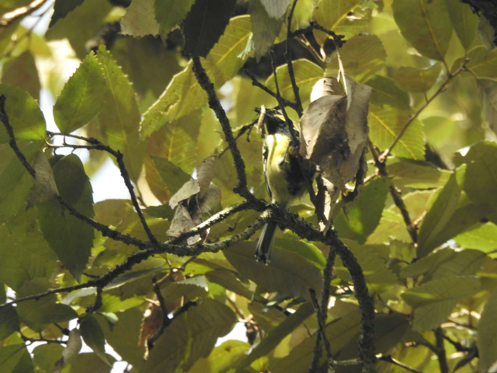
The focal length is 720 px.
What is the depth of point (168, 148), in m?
0.712
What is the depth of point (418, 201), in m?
0.785
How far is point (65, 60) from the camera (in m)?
0.912
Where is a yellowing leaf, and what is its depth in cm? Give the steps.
Pixel: (187, 83)
Endpoints: (143, 135), (251, 26)
Span in the image = √((251 − 143)² + (135 − 26)²) = 153 px
Real span ≈ 13.4 cm
Distance = focal length × real span / span in the image = 720 × 13.4 / 153 = 63.1 cm
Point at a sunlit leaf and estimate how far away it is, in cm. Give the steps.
Pixel: (120, 116)
Endpoints: (104, 48), (136, 180)
Span in the image = √((136 − 104)² + (180 − 48)²) = 136 px
Real span ≈ 12.3 cm
Distance = focal length × real span / span in the image = 720 × 12.3 / 136 = 65.1 cm
